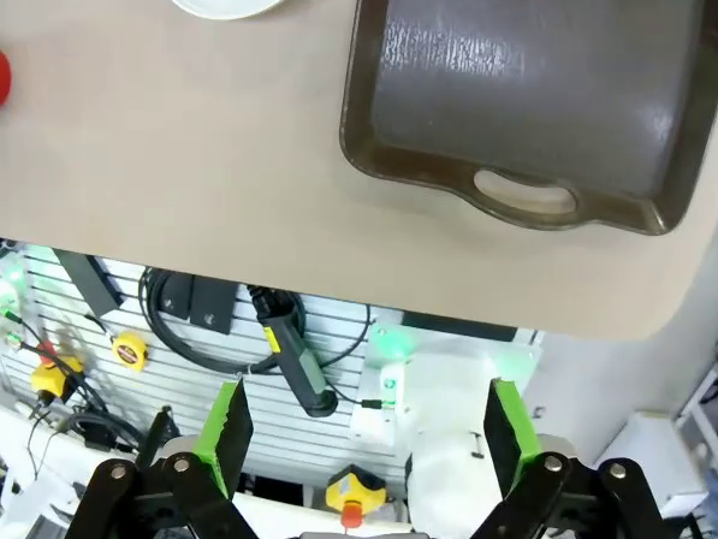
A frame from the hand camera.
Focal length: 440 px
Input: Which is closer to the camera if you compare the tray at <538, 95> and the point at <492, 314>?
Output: The tray at <538, 95>.
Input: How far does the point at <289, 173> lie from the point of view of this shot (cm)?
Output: 33.3 cm.
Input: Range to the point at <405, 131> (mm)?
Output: 309 mm.
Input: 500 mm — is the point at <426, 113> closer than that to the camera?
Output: Yes.
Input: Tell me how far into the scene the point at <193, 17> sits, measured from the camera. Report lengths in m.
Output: 0.277 m.
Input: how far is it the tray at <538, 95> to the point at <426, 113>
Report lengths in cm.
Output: 8.5 cm.
